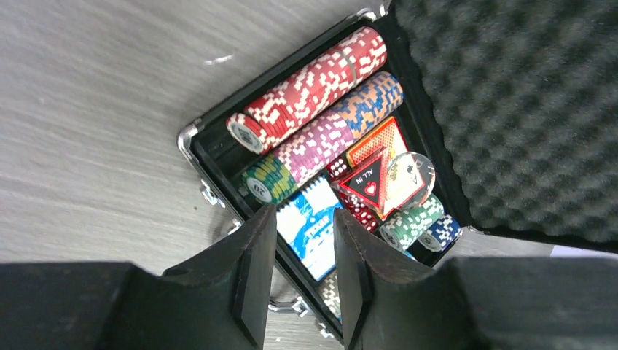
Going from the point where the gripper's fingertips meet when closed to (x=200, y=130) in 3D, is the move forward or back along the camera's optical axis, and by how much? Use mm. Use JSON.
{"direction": "forward", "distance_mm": 86}

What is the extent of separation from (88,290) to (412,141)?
33.6 cm

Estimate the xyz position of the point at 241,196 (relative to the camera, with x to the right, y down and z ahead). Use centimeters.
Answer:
(-5.6, 1.7, 26.3)

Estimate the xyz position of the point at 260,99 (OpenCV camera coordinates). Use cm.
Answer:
(-3.9, -6.1, 25.1)

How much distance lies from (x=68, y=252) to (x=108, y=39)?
0.16 meters

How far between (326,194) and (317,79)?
10.6cm

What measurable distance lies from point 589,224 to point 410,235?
0.556 ft

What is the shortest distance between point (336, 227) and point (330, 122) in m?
0.16

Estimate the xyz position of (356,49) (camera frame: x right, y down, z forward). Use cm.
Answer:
(4.0, -10.7, 26.6)

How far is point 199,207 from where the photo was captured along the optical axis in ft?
0.92

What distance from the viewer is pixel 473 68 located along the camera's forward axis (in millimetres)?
274

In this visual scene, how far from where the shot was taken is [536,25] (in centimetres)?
22.9

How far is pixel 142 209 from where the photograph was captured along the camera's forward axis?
0.26 m

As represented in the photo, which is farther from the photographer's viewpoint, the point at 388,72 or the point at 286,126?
the point at 388,72

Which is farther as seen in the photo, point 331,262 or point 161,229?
point 331,262

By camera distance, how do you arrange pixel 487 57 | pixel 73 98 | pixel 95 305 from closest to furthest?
pixel 95 305 < pixel 73 98 < pixel 487 57

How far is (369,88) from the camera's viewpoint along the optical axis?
28.8 centimetres

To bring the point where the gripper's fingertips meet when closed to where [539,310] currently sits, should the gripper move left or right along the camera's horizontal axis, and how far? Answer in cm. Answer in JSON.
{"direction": "right", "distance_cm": 2.6}

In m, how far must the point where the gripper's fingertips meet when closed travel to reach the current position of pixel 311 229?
0.16

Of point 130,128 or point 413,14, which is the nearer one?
point 130,128

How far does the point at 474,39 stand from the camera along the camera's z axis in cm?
25.9

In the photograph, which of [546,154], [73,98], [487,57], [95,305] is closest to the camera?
[95,305]

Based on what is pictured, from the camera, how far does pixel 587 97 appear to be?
0.24m

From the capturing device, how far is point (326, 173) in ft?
0.99

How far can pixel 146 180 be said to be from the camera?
0.26m

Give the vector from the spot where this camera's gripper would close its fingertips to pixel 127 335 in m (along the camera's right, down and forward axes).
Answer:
(-0.016, -0.001, -0.116)

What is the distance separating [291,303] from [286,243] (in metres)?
0.07
